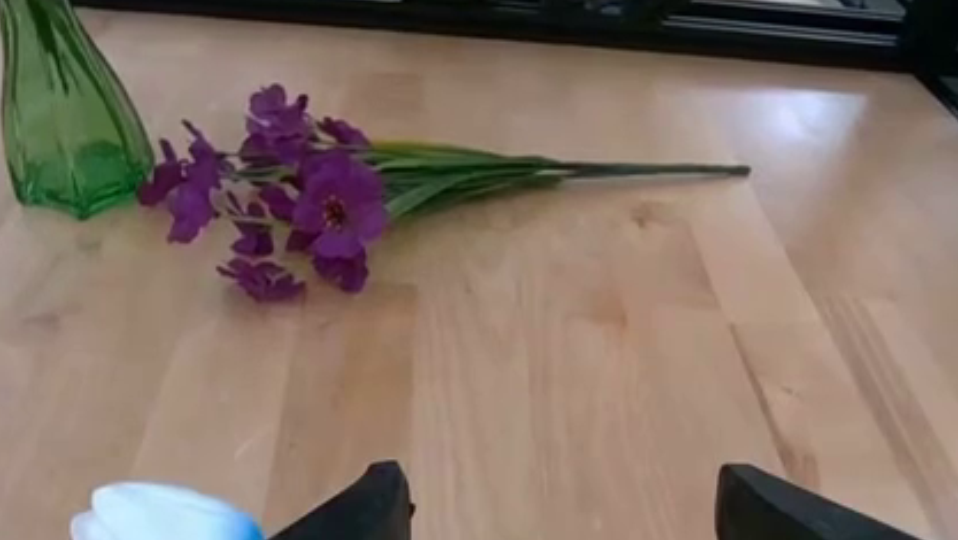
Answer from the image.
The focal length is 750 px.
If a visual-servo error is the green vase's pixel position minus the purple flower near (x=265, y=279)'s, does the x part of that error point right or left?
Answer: left
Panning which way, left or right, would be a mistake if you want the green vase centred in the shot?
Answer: right
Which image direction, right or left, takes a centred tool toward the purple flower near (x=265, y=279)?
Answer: left
